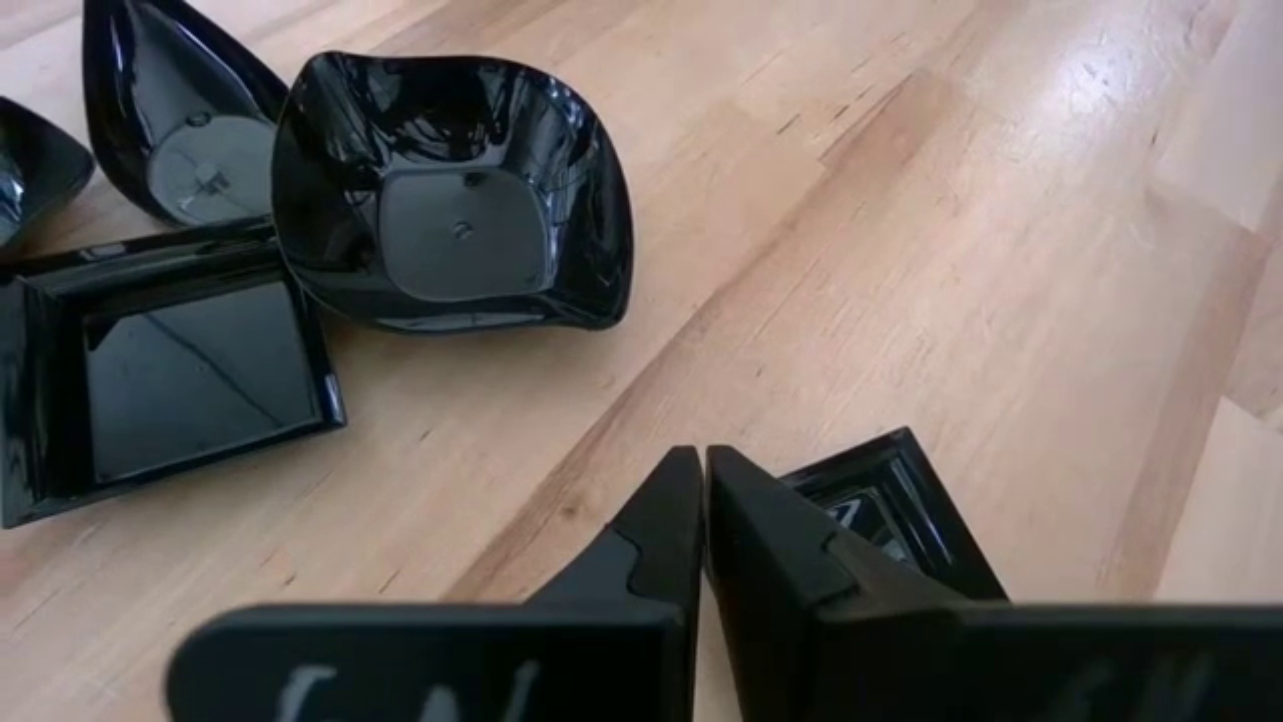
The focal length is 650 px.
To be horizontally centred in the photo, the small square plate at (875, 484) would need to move left.
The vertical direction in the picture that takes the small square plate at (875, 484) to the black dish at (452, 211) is up.
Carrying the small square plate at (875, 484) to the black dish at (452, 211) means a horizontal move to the left in the frame.
